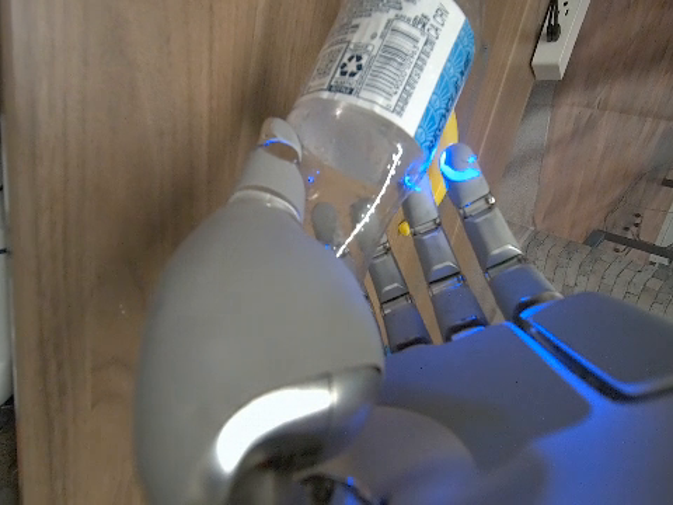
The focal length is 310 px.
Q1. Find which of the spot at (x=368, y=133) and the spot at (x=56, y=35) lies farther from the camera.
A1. The spot at (x=56, y=35)

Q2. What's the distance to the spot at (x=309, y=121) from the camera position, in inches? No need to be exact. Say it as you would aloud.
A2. Five inches

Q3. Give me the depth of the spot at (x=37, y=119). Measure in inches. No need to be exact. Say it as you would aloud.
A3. Five inches

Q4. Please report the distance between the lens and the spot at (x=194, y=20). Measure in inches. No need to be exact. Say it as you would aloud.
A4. Seven inches

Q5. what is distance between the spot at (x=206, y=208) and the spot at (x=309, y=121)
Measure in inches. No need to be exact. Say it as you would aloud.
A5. Five inches

